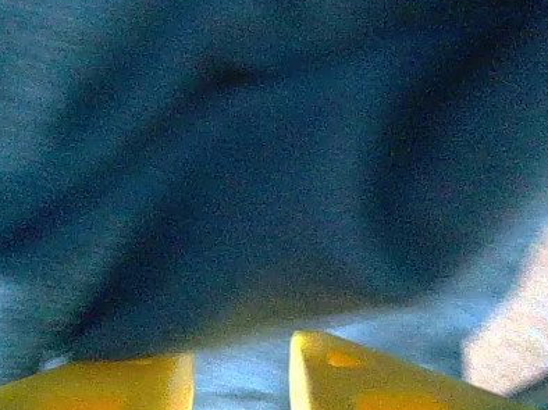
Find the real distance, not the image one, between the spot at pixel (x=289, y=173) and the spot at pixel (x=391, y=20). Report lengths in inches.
1.4
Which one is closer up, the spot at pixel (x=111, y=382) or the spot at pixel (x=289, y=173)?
spot at pixel (x=111, y=382)
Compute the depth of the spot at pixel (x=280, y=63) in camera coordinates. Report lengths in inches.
3.8
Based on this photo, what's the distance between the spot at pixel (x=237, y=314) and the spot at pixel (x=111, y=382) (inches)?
1.5
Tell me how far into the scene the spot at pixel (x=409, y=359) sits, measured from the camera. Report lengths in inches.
7.5
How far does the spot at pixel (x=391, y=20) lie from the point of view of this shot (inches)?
4.2
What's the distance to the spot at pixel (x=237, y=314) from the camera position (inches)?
4.2
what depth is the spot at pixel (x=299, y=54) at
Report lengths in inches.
3.9
